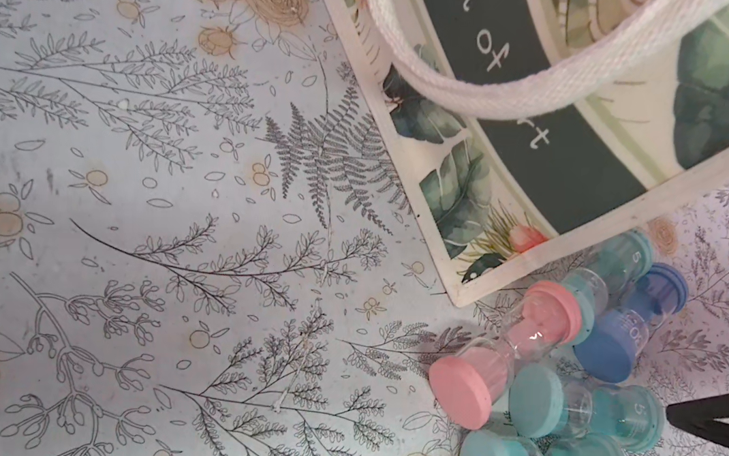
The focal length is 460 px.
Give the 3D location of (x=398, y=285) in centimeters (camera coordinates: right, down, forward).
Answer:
(2.3, 3.5, 29.0)

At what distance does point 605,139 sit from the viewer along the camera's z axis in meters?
0.198

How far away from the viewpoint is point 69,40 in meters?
0.283

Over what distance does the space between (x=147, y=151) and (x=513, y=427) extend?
0.263m

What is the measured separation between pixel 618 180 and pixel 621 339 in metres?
0.132

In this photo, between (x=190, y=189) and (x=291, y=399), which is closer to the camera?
(x=291, y=399)

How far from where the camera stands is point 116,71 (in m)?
0.285

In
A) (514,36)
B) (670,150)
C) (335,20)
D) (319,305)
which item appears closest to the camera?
(670,150)

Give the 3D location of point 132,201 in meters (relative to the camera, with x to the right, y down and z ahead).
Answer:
(-0.115, -0.010, 0.261)

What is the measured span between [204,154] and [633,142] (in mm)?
223

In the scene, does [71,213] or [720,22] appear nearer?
[720,22]

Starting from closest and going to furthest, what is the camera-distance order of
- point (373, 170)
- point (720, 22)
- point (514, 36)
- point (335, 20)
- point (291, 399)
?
point (720, 22)
point (514, 36)
point (291, 399)
point (373, 170)
point (335, 20)

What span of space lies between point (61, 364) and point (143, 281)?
0.158ft

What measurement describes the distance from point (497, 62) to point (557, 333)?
16.0 cm

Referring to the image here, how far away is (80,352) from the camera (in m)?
0.227

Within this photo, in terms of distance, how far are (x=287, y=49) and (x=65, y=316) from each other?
0.195 metres

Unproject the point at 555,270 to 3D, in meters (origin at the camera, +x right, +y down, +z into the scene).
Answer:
(0.148, 0.031, 0.335)

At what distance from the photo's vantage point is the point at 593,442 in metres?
0.255

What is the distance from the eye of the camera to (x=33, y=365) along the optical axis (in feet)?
0.721

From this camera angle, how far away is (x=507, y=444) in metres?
0.237

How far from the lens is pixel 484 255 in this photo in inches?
11.87

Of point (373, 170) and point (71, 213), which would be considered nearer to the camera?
point (71, 213)

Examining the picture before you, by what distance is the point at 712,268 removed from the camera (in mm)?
404
